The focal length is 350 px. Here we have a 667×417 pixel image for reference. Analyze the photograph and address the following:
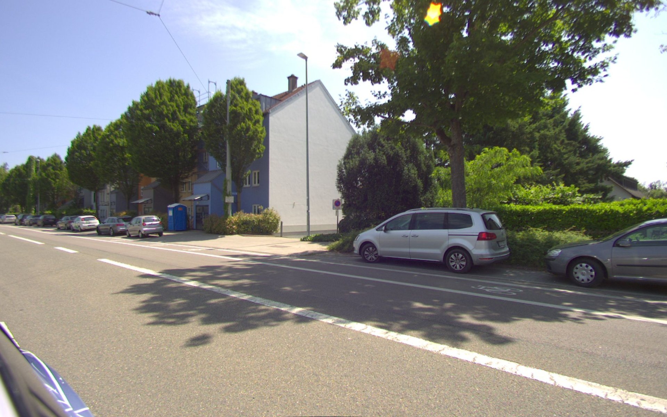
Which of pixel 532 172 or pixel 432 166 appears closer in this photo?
pixel 532 172

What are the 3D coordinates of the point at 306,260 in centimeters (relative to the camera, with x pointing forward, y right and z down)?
(1208, -75, 179)

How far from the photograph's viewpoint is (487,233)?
8.82 meters

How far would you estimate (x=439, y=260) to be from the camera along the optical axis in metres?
9.51

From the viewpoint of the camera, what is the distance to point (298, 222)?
29.4 metres

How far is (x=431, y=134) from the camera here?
1494cm

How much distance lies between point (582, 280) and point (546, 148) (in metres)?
36.4

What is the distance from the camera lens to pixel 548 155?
3546cm

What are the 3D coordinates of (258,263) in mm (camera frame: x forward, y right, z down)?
(10772, -2160, 1695)

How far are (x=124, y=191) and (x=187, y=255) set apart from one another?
3301 cm

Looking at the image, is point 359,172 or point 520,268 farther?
point 359,172

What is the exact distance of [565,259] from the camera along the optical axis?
7.66 metres

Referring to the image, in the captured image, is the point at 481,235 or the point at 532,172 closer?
the point at 481,235

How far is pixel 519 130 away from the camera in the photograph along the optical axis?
84.8 ft

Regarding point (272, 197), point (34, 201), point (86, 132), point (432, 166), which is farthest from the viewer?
point (34, 201)

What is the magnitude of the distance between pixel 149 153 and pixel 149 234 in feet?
28.6

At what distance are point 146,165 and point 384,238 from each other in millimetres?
25883

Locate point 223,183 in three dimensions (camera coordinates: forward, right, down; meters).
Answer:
(24.40, -7.37, -1.63)

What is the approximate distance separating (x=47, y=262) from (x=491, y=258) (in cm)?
1264

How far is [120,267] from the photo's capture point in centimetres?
940

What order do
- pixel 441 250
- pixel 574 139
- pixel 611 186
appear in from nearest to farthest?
pixel 441 250 → pixel 611 186 → pixel 574 139

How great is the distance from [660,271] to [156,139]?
102ft

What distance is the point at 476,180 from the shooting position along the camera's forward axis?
49.6 ft
